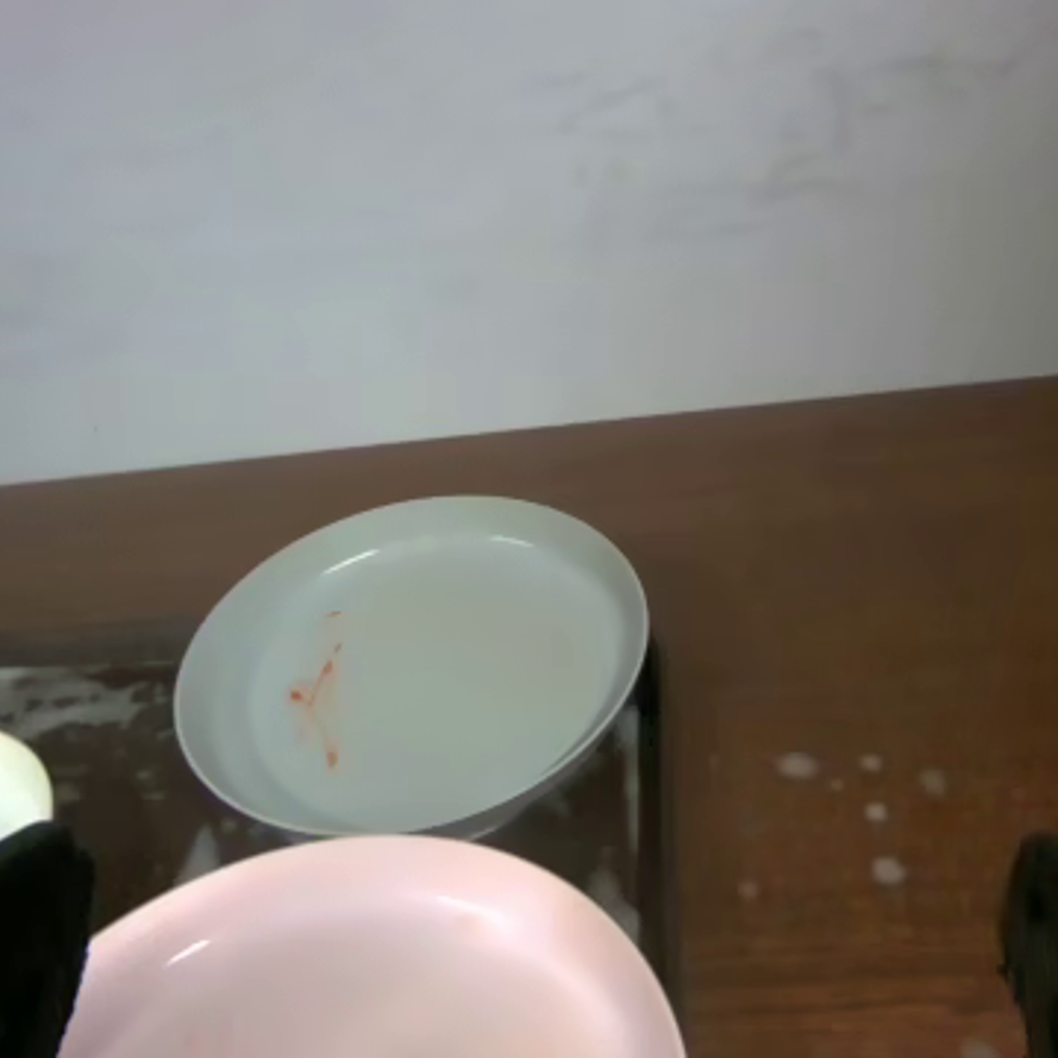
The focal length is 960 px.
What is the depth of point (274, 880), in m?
0.291
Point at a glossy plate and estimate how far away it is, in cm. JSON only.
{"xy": [415, 659], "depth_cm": 39.9}
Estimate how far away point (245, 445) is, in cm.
64.8
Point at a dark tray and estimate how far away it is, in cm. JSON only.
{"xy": [69, 689], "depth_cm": 43.3}
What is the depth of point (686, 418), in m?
0.616
